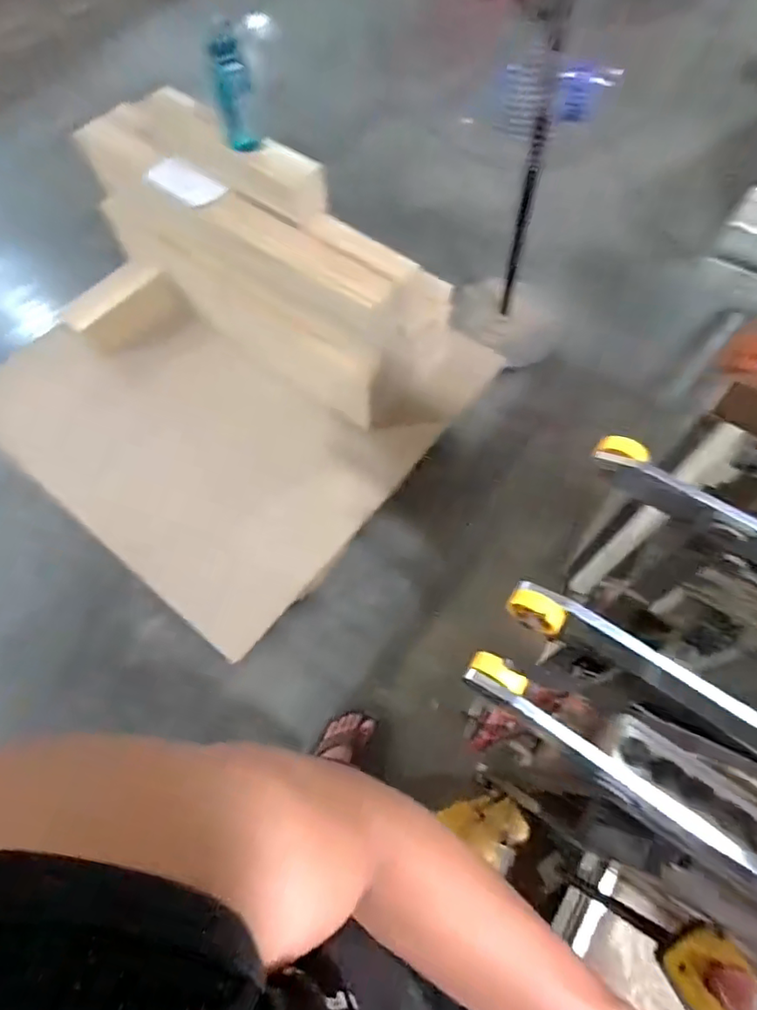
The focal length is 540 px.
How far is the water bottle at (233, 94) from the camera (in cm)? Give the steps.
Edge pixels: (223, 21), (242, 152)
Physical size ≈ 29.5 cm
Size in the image = √((242 - 223)² + (152 - 21)²) = 132 px
Distance = focal length · physical size / size in the image = 540 · 29.5 / 132 = 120.7 cm
